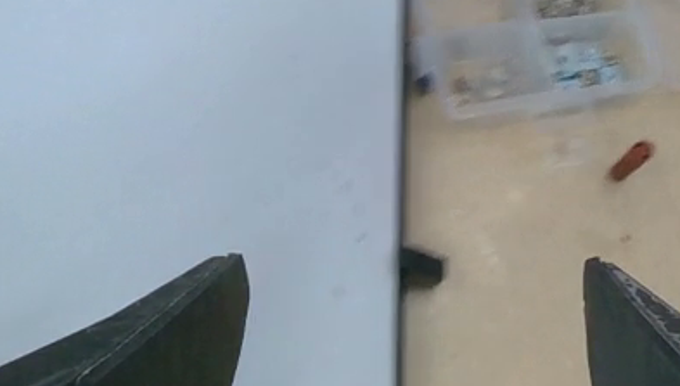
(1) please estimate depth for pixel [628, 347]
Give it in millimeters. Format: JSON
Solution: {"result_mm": 107}
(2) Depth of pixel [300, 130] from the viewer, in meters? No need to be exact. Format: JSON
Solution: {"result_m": 0.37}
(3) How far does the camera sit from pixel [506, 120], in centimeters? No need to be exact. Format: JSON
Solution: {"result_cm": 44}
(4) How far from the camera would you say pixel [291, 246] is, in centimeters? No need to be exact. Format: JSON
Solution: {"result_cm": 35}
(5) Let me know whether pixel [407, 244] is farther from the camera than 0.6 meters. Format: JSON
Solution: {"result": false}
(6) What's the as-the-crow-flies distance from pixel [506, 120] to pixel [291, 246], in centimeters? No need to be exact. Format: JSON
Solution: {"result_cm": 17}
